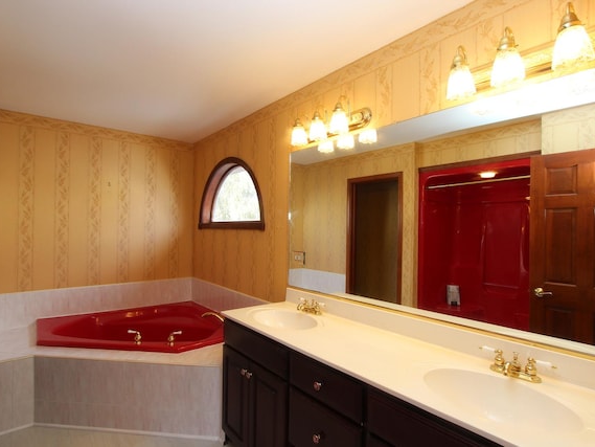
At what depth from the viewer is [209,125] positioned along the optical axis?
10.1ft

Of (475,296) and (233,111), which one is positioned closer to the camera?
(475,296)

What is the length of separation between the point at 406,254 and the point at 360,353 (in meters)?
0.57

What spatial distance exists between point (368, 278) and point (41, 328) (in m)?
2.65

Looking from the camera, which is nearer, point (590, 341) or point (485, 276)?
point (590, 341)

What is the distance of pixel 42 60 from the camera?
6.26 ft

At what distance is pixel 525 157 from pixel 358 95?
96cm

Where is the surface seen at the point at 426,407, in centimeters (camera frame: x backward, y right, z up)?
(-95, 38, -54)

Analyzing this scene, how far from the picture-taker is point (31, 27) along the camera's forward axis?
1.59m

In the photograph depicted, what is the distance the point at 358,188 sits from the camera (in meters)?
1.94

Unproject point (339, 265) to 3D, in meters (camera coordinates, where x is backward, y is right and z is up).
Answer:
(-2.03, 0.26, -0.26)

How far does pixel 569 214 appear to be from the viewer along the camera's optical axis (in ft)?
3.75

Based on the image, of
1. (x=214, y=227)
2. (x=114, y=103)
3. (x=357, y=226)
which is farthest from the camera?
(x=214, y=227)

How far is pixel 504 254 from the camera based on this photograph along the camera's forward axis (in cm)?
130

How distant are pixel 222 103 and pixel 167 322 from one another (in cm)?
214

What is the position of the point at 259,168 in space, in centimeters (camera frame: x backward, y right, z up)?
(-267, -31, 46)

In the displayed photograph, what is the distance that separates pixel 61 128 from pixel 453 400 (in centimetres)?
361

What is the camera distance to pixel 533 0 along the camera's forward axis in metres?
1.23

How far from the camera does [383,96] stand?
5.74 feet

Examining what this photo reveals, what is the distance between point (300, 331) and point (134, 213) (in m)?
2.51

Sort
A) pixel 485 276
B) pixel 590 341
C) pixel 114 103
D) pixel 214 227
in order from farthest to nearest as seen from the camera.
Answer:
pixel 214 227 → pixel 114 103 → pixel 485 276 → pixel 590 341

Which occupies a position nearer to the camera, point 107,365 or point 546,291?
point 546,291

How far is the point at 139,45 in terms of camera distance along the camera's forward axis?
174 centimetres
